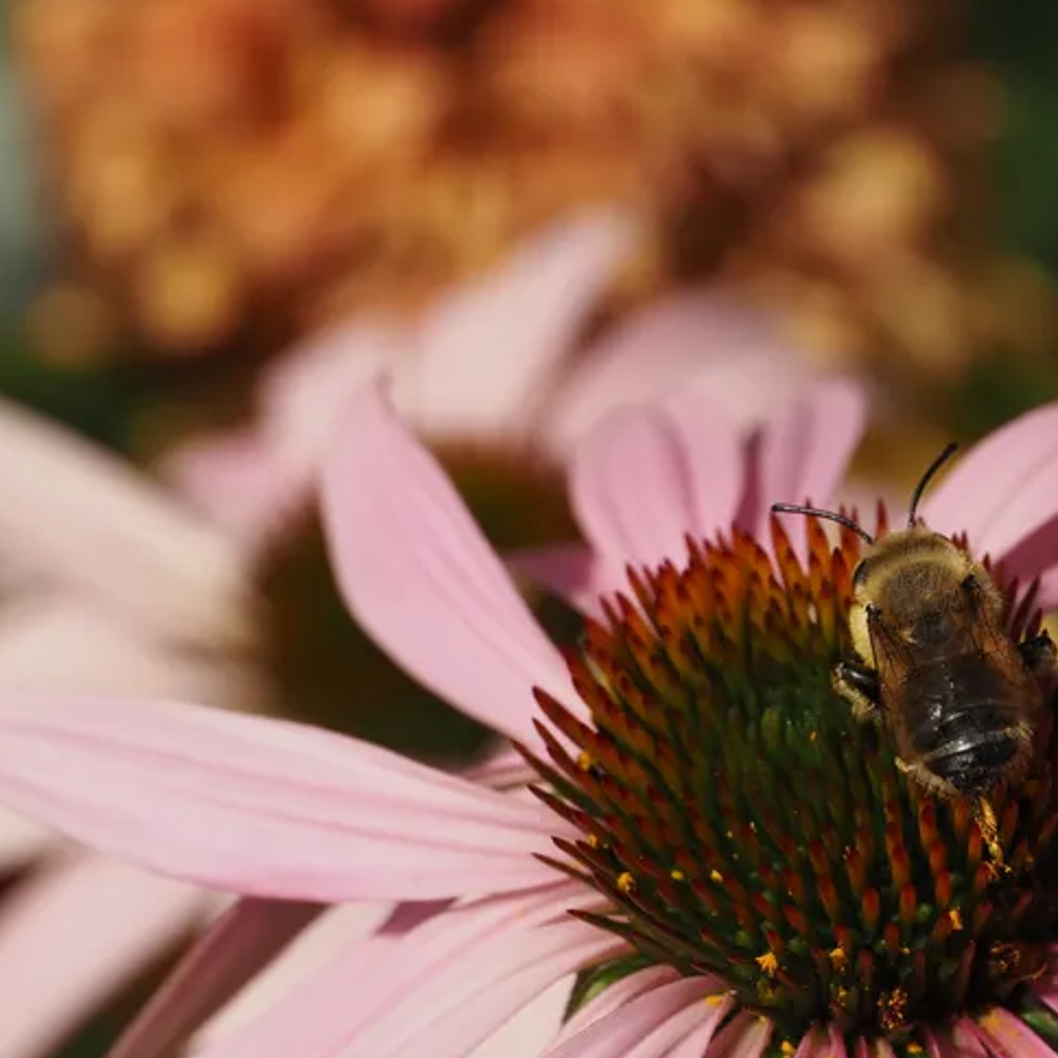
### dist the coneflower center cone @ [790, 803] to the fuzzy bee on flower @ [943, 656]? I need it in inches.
0.6

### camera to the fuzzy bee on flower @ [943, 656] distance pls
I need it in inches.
6.5

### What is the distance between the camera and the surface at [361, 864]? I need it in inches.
6.7

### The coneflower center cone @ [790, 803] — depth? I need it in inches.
6.9

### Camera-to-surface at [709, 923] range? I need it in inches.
6.7

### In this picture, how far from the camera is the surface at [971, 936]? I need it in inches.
6.6

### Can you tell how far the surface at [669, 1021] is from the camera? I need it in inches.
6.5

